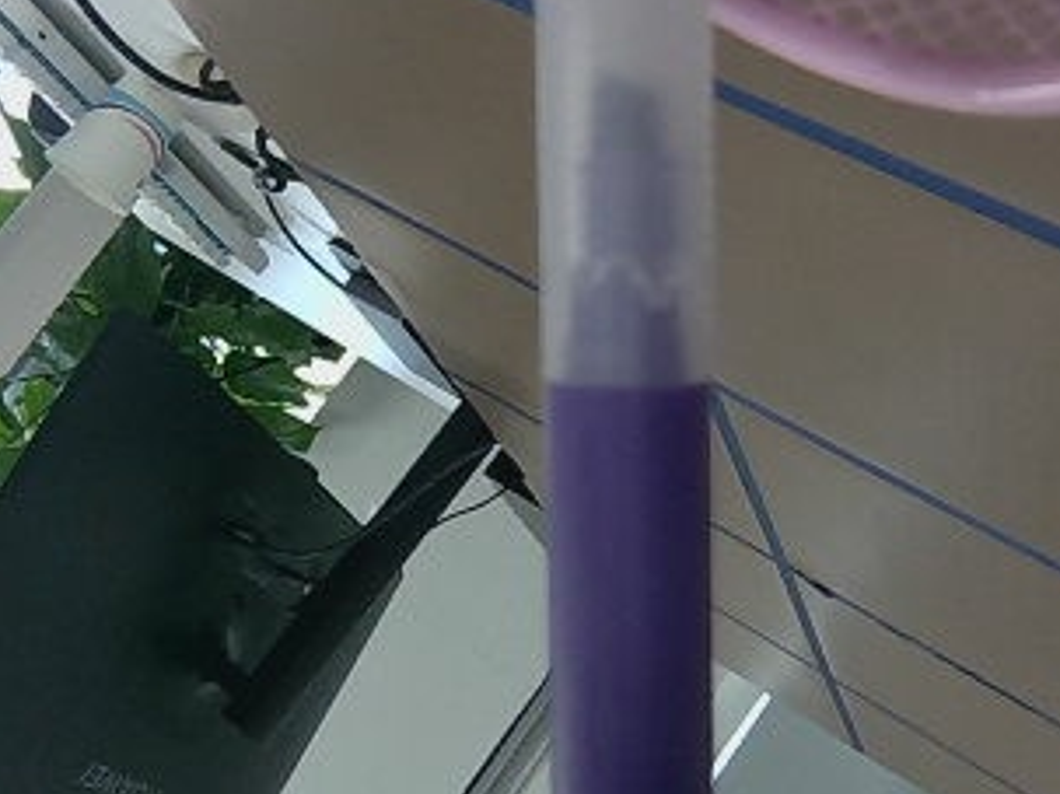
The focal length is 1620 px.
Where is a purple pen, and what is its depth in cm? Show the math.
Location: (620, 29)
Edges: (549, 620), (707, 618)
Size in pixels = sqrt((707 - 549)^2 + (620 - 618)^2) = 158 px
Physical size ≈ 1.4 cm
Distance = focal length * physical size / size in pixels = 1620 * 1.4 / 158 = 14.4 cm
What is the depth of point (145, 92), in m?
1.154
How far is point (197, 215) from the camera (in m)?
1.353
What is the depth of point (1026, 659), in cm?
73.5
